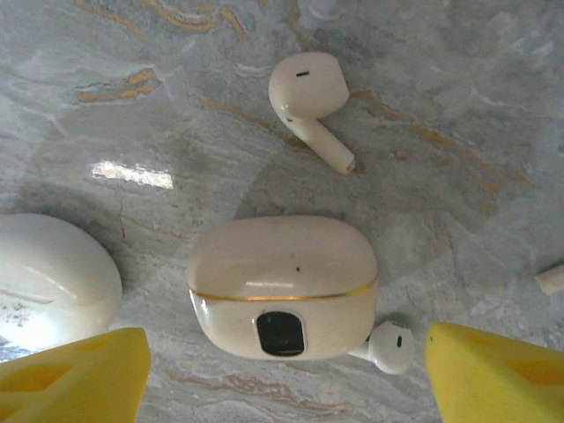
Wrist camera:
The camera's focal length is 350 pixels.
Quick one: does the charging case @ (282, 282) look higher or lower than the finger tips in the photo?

Higher.

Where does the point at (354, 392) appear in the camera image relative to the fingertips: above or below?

Below.

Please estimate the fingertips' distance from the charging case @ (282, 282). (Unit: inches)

0.7 inches.

